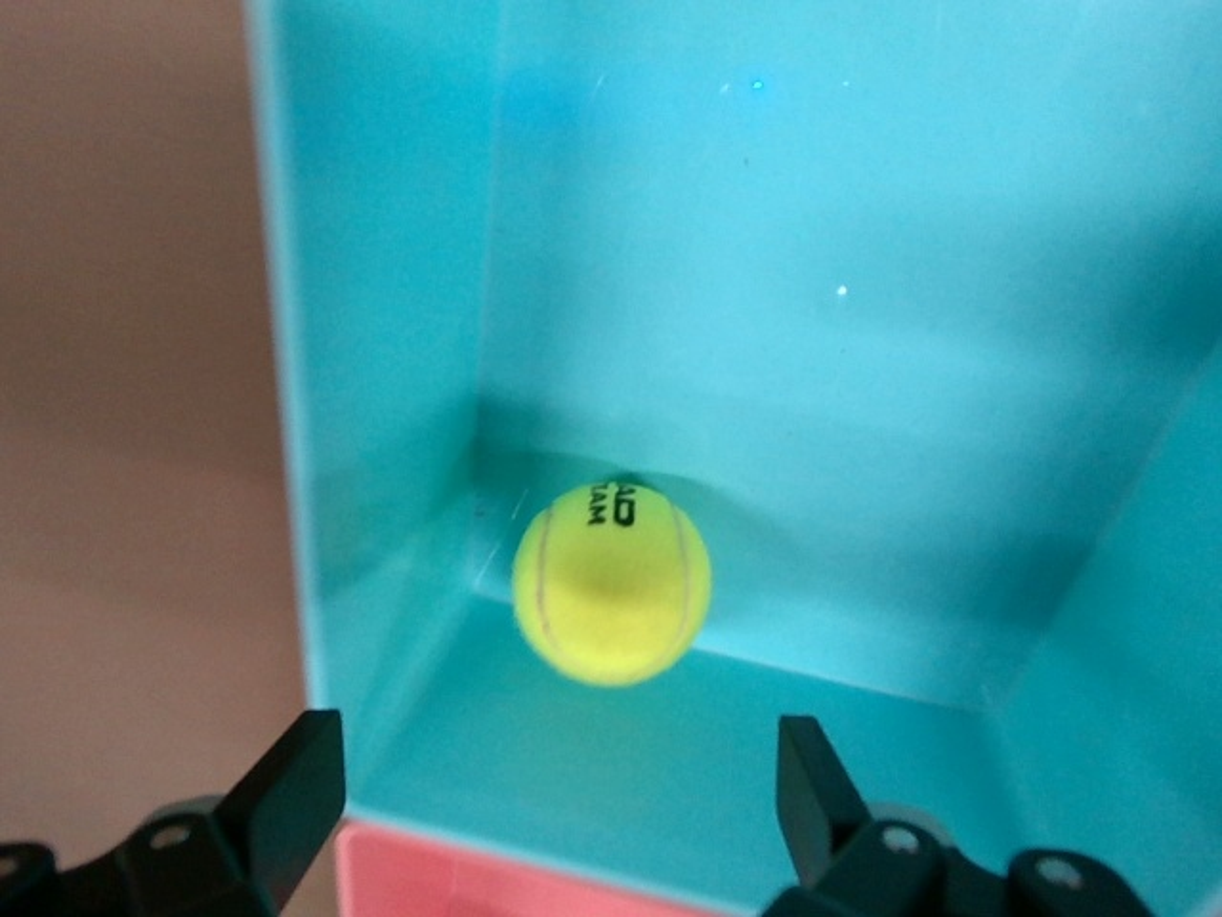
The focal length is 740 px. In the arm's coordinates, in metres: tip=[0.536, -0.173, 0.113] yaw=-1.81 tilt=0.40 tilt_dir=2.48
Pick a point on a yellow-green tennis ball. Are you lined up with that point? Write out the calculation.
Yellow-green tennis ball: pixel (613, 577)
Where the gripper would land: (611, 568)
Offset right in the image ≈ 0.001 m
Offset up in the image ≈ -0.003 m
Image right, in the arm's axes = (cos(yaw), sin(yaw)) = (cos(-1.81), sin(-1.81)) = (-0.237, -0.972)
Image up, in the arm's axes = (-sin(yaw), cos(yaw)) = (0.972, -0.237)
Move = offset right × image right + offset up × image up = 0.001 × (-0.237, -0.972) + (-0.003) × (0.972, -0.237) = (-0.003, 0.000) m
Target = tip + move = (0.536, -0.173) + (-0.003, 0.000) = (0.533, -0.173) m
Distance to move = √((-0.003)² + 0.000²) = 0.003 m
Lined up (within 0.02 m)? 0.003 < 0.02, so yes
